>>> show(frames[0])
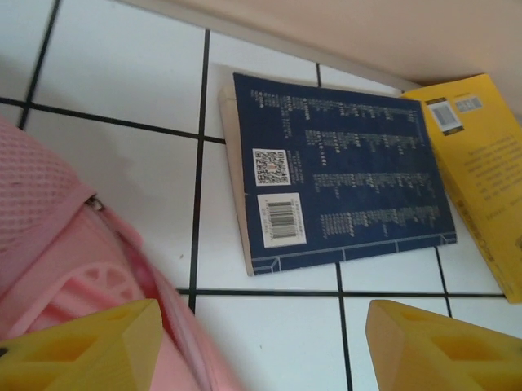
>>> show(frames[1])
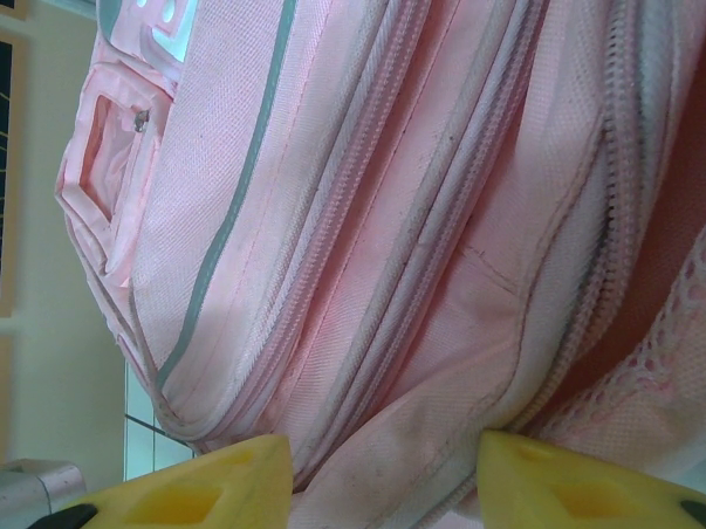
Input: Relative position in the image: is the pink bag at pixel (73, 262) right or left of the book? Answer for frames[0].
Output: left
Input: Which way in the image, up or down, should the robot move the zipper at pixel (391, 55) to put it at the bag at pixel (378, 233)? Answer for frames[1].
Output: down
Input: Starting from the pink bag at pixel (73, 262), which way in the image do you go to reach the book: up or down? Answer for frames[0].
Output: up
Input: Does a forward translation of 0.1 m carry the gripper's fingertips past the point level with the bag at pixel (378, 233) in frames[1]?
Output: yes
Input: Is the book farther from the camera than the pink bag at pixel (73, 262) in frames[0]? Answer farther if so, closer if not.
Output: farther
